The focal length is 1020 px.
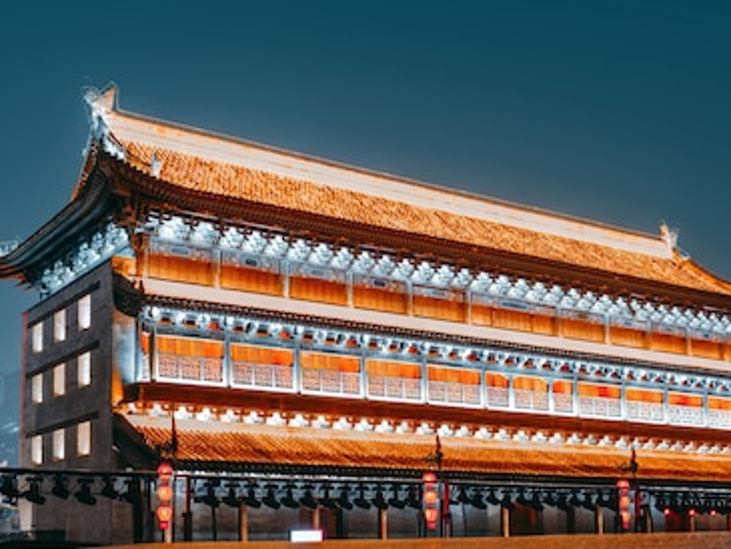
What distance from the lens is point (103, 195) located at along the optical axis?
30.3 meters

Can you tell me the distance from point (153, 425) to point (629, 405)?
2140cm

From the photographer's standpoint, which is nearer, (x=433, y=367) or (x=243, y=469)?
(x=243, y=469)

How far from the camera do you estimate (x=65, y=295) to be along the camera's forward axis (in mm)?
34206

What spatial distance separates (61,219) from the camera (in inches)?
1286

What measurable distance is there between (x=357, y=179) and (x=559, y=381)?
11.3 m

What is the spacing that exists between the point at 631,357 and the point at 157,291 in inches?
835

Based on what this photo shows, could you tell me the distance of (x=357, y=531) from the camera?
3326 centimetres

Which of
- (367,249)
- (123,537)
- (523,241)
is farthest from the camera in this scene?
(523,241)

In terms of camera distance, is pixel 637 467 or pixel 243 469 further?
pixel 637 467

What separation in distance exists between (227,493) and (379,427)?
21.0ft

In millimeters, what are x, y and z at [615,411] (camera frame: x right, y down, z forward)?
(10054, 5535, 41678)

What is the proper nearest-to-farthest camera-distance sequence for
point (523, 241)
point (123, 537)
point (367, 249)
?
point (123, 537), point (367, 249), point (523, 241)

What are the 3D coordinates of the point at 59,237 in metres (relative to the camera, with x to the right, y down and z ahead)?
(-10.40, -1.26, 34.12)

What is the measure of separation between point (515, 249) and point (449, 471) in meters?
12.7

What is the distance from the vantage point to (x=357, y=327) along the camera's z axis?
34016 mm

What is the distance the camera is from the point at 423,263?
37.1 meters

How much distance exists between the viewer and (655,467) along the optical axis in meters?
40.2

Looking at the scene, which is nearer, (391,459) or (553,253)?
(391,459)

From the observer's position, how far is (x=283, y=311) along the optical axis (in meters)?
32.4

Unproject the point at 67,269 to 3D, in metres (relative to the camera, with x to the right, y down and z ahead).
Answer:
(-10.37, -0.18, 34.94)

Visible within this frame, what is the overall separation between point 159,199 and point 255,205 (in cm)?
316

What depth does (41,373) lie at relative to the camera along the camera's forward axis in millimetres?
35379
